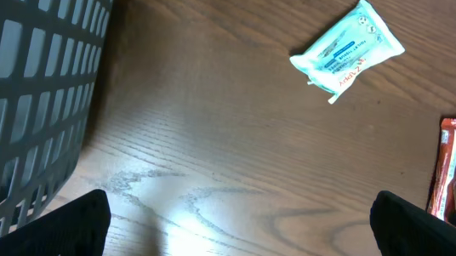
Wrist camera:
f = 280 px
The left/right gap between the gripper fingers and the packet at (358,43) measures 15 centimetres to the right.
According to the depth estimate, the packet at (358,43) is 34 centimetres from the camera.
